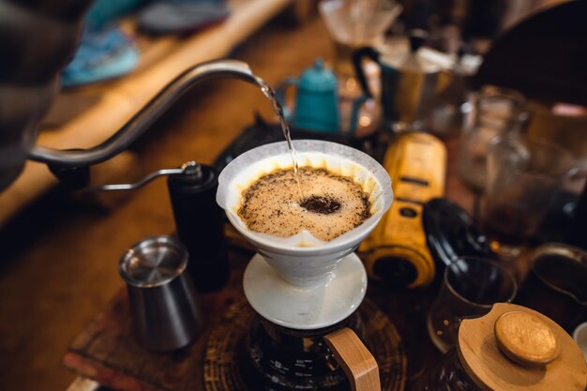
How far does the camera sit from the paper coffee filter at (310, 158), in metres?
~0.441 m
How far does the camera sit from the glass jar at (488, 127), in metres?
~0.661 m
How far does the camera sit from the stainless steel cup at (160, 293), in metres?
~0.463 m
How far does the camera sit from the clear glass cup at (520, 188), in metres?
~0.568 m
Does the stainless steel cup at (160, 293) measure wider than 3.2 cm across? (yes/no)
yes
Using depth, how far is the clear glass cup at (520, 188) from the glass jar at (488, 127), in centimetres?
~11.3 cm
